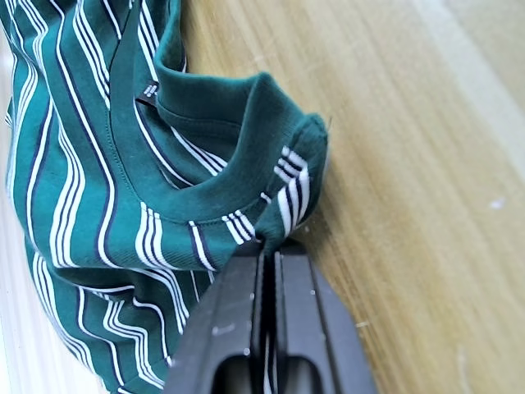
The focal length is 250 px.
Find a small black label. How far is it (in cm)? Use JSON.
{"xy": [146, 98], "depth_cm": 12.8}
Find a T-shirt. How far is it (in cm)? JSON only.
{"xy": [148, 167], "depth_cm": 12.6}
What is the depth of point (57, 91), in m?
0.148
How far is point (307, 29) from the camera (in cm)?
9.8
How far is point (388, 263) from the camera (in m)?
0.086
